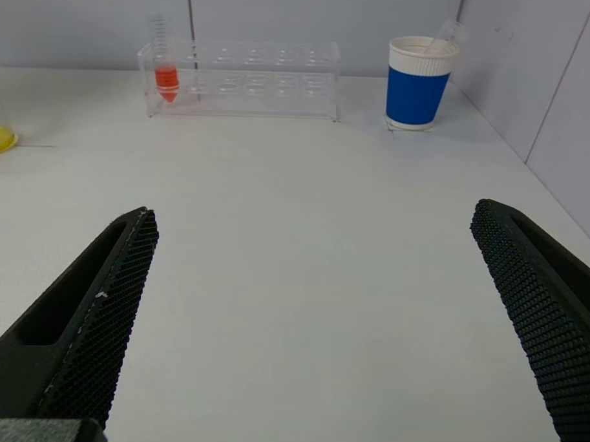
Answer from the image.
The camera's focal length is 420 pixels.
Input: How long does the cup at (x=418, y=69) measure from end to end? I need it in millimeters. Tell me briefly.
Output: Judging from the image, the cup at (x=418, y=69) is about 109 mm long.
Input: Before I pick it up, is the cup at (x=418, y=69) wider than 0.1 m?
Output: no
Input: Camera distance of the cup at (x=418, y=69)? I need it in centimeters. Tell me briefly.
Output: The distance between the lens and the cup at (x=418, y=69) is 45.4 cm.
